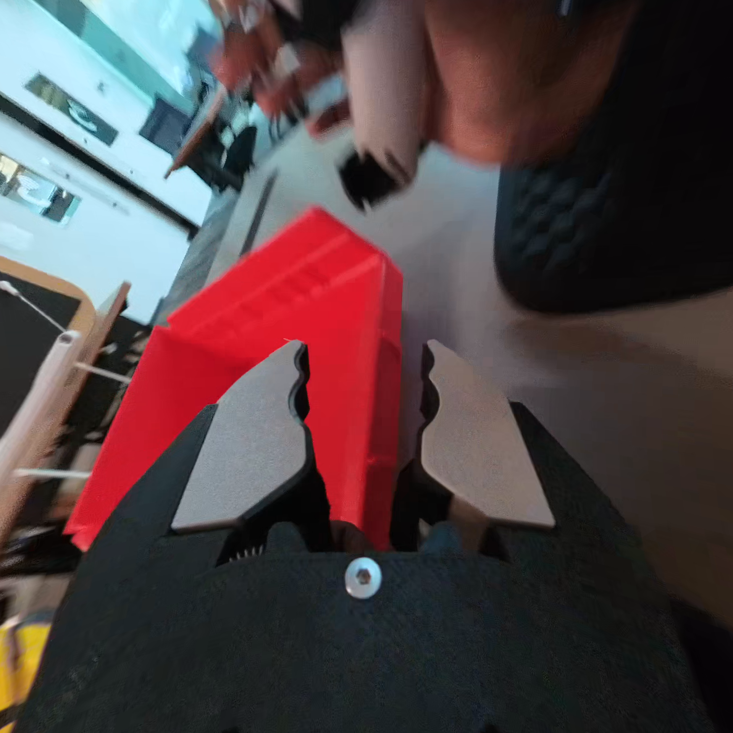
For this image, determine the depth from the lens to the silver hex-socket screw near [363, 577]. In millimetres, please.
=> 52 millimetres
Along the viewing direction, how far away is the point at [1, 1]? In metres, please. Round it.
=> 3.31 metres
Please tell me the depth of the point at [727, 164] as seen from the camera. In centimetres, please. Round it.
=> 13 centimetres
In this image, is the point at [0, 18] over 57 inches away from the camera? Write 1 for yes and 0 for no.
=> 1
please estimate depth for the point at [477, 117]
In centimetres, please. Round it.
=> 13 centimetres
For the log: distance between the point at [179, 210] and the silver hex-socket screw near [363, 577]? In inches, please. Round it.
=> 214 inches
